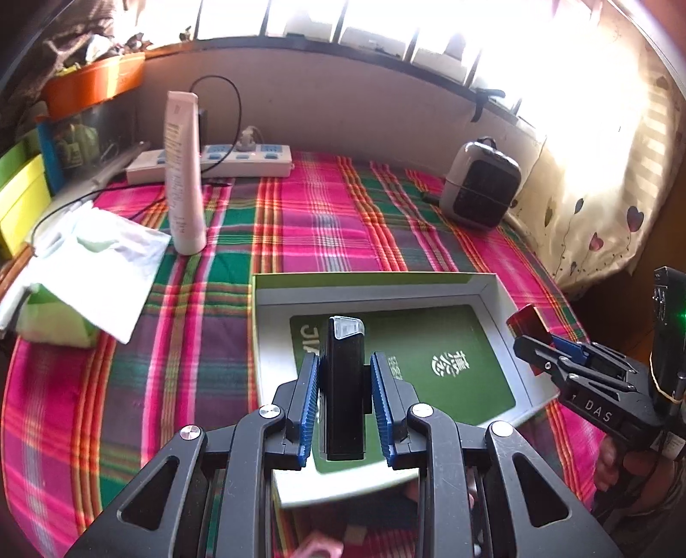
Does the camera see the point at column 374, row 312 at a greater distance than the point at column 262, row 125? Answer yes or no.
no
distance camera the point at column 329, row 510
0.117 m or so.
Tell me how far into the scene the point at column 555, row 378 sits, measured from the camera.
The point at column 555, row 378 sits about 0.131 m away.
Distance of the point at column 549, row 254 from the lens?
Roughly 0.474 m.
